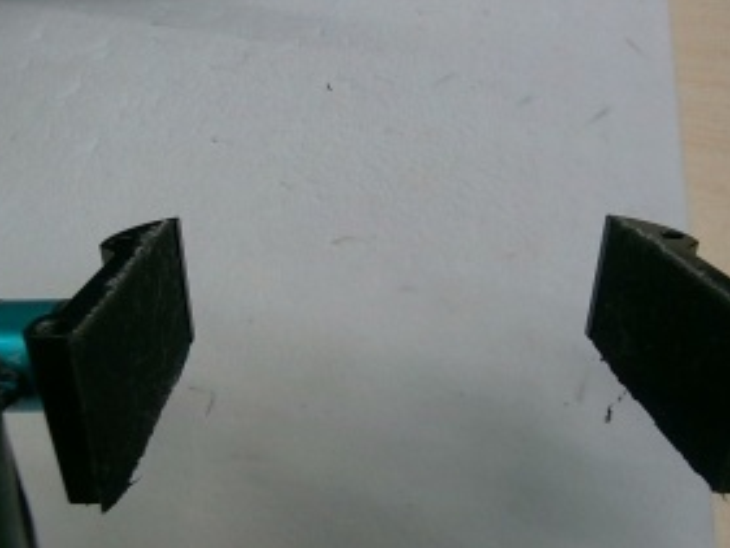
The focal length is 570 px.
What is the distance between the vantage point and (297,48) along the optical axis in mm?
200

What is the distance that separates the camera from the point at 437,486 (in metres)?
0.110

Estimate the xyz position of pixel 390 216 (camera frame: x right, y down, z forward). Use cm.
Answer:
(0.7, -1.5, 15.3)

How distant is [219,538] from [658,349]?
83 millimetres

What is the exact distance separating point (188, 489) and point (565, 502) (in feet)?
0.240

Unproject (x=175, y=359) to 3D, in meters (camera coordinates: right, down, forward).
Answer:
(-0.032, 0.014, 0.093)

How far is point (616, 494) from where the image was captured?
0.358 feet

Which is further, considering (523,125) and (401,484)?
(523,125)

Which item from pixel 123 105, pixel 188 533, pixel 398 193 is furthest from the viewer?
pixel 123 105

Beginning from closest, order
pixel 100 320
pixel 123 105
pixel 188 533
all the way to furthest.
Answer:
1. pixel 100 320
2. pixel 188 533
3. pixel 123 105

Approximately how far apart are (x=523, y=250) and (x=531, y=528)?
0.067 meters

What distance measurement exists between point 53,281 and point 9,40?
0.412 feet

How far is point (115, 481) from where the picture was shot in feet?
0.235

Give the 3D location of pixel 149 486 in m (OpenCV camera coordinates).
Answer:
(-0.043, 0.043, 0.110)

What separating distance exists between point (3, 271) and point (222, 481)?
8.5 centimetres

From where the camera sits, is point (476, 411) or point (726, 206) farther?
point (726, 206)

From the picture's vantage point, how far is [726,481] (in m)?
0.074

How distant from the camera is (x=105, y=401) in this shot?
70 millimetres

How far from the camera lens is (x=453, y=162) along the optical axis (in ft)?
0.540

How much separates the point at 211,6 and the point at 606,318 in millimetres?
193

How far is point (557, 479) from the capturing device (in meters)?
0.111

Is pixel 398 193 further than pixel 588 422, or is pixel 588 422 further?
pixel 398 193

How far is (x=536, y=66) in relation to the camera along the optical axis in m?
0.191
